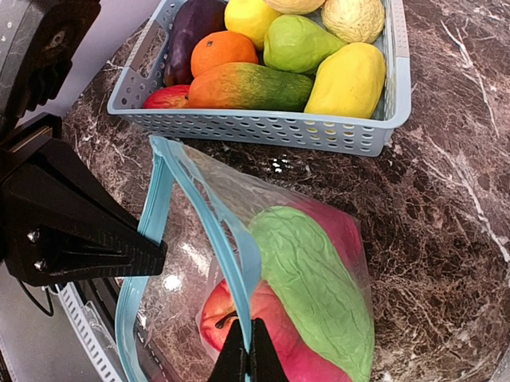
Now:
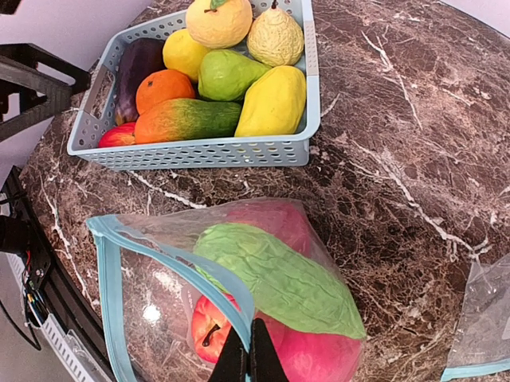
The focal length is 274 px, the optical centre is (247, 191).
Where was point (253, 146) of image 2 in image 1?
[328, 126]
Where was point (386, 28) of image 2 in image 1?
[466, 21]
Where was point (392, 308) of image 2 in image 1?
[443, 328]
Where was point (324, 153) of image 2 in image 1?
[397, 146]
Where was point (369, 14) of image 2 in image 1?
[448, 4]
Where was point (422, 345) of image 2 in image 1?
[463, 371]
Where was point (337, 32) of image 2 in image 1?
[415, 17]
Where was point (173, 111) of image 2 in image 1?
[237, 74]
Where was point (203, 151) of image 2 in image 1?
[267, 125]
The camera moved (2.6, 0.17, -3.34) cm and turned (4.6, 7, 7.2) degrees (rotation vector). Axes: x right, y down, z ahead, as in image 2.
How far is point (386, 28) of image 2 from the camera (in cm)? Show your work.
Match in image 1: (466, 21)
Lens distortion: too large to triangulate
Estimated depth ≈ 31.2 cm
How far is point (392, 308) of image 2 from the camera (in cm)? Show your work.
Match in image 1: (443, 328)
Lens distortion: too large to triangulate
Estimated depth ≈ 22.4 cm
